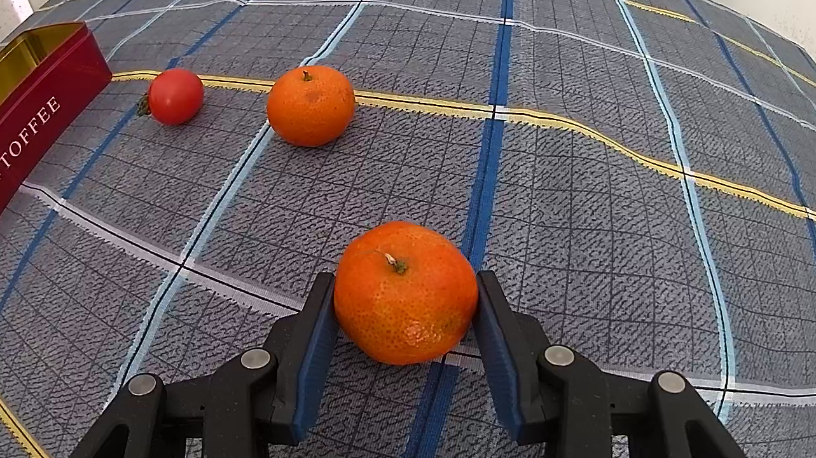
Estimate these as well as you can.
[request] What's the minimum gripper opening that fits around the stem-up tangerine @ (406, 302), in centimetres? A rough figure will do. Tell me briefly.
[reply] To grasp the stem-up tangerine @ (406, 302), the gripper must open about 4 centimetres.
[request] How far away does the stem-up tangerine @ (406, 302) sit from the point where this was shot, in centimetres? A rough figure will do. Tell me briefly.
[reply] The stem-up tangerine @ (406, 302) has a depth from the camera of 9 centimetres.
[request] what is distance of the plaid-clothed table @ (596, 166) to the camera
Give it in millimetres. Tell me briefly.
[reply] Looking through the camera, the plaid-clothed table @ (596, 166) is about 160 millimetres away.
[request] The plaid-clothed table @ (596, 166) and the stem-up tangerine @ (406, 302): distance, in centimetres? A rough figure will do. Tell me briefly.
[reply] The distance of the plaid-clothed table @ (596, 166) from the stem-up tangerine @ (406, 302) is about 12 centimetres.
